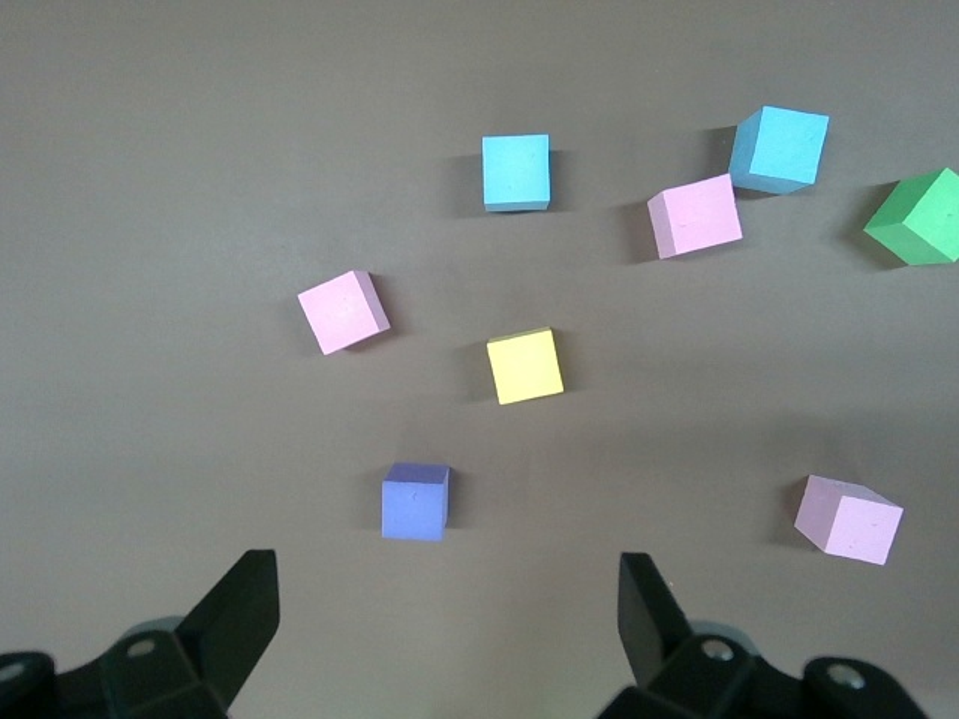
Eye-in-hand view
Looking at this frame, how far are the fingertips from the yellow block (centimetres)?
39.3 cm.
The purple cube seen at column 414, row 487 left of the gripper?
Yes.
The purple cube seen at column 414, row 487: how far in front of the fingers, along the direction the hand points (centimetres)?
40.0 cm.
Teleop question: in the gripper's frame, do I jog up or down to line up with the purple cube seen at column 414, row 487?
Down.
